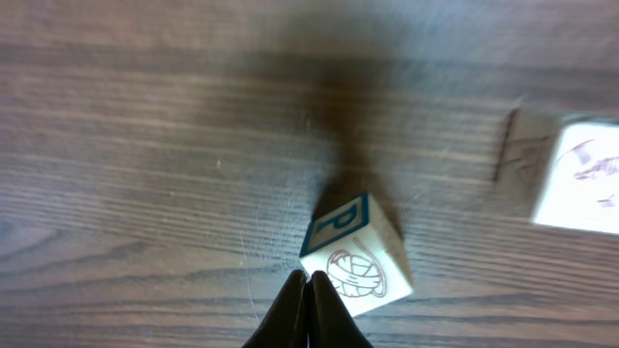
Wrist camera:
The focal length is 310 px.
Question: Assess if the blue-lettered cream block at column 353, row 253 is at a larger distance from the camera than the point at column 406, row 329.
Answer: no

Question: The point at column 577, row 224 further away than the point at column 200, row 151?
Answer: no

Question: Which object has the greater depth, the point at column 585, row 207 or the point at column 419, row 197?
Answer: the point at column 419, row 197

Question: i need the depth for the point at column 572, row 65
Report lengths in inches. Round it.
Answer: 4 inches

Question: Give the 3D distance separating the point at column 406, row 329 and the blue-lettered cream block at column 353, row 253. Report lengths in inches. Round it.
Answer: 3 inches

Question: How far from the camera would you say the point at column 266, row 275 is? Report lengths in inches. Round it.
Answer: 6 inches

